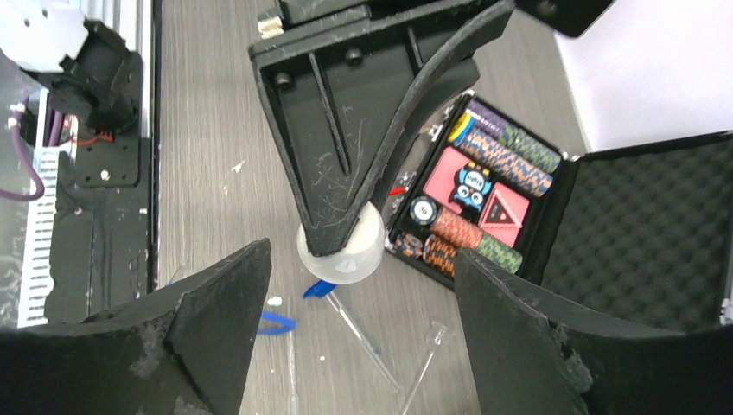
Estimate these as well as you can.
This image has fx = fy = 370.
The spot at (70, 51) is how far from the camera (cm)? No need to be exact. Write numbers in words. -> thirty-five centimetres
So which is further, the spot at (583, 252) or the spot at (381, 232)? -> the spot at (583, 252)
How far is the spot at (105, 303) from me, looking through this camera (cm)? No need to be exact. Write numbers in words. -> forty-three centimetres
Determine whether the spot at (57, 127) is positioned at a distance of less than 80 centimetres from the camera. -> yep
Kindly provide the distance between the spot at (583, 252) and the spot at (105, 303). [cm] No need to be exact. Write numbers in words. -> sixty-one centimetres
As seen in the photo, which lies farther from the camera: the spot at (441, 50) or the spot at (551, 211)? -> the spot at (551, 211)
